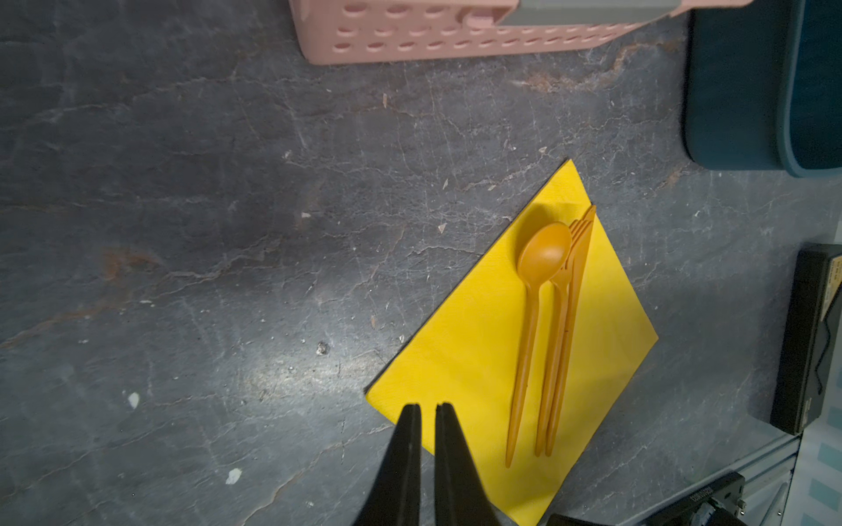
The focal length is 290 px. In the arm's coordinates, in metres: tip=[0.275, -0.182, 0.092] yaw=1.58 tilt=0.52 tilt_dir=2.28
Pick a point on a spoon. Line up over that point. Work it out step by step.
Spoon: pixel (545, 253)
Going straight down, the gripper lands at: (365, 328)
Offset right in the image ≈ 0.118 m
Offset up in the image ≈ 0.037 m
Image right, in the arm's axes = (cos(yaw), sin(yaw)) = (cos(1.58), sin(1.58)) = (-0.009, 1.000)
Image up, in the arm's axes = (-sin(yaw), cos(yaw)) = (-1.000, -0.009)
Move = offset right * image right + offset up * image up = 0.118 * (-0.009, 1.000) + 0.037 * (-1.000, -0.009) = (-0.038, 0.118) m
Target = tip + move = (0.275, -0.182) + (-0.038, 0.118) = (0.237, -0.064) m
Length of the move = sqrt((-0.038)^2 + 0.118^2) = 0.124 m
Lined up already (within 0.02 m)? 0.124 >= 0.02, so no
